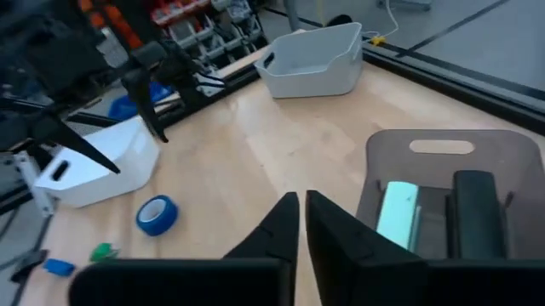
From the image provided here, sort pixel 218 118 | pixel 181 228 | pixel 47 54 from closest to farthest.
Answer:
pixel 47 54
pixel 181 228
pixel 218 118

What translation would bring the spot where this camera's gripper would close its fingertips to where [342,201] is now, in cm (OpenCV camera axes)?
(7.6, 4.1, 23.9)

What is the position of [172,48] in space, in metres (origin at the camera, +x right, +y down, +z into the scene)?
(-0.215, -0.225, 0.581)

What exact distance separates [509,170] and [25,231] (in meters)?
0.83

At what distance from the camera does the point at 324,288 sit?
3.10 inches

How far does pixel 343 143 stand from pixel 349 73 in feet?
0.50

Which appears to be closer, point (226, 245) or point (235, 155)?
point (226, 245)

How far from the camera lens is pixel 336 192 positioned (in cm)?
36.1

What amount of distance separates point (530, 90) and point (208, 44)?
206.2cm

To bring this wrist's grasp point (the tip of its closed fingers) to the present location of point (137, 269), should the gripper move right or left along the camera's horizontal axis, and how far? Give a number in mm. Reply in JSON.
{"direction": "left", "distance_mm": 28}

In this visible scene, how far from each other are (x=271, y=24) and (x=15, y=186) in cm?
320.9

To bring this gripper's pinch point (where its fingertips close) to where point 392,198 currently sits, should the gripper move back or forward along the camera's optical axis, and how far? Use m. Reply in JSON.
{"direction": "forward", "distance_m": 0.152}

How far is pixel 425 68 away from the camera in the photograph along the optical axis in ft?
1.51

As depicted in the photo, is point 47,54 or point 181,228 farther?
point 181,228

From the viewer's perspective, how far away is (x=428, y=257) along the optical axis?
0.27 meters

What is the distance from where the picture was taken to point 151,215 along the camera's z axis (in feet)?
1.39

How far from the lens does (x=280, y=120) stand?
1.736 feet

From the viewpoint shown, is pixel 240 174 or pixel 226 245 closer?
pixel 226 245

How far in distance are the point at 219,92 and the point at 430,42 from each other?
82.98 inches

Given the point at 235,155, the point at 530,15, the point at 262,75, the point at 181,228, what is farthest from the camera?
the point at 530,15

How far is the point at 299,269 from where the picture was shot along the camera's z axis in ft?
0.99

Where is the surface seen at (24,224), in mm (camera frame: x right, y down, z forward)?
(-547, 153, 598)

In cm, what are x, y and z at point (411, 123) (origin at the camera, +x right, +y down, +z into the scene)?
(20.3, -4.6, 40.5)

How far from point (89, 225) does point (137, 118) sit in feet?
0.72

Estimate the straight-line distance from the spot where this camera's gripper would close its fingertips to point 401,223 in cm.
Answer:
17.3

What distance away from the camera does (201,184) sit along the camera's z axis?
0.47 meters

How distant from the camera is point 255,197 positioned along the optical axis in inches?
15.96
